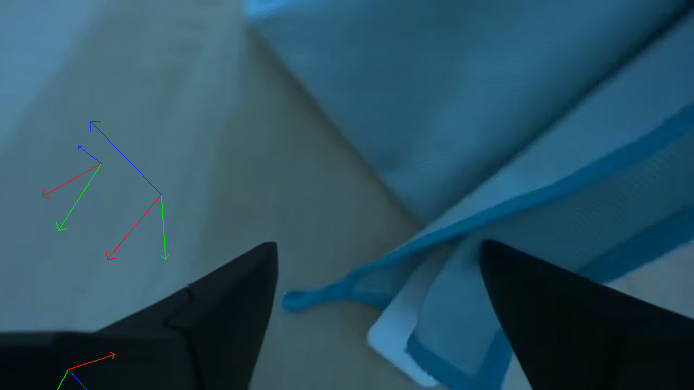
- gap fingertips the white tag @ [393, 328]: 50 mm.
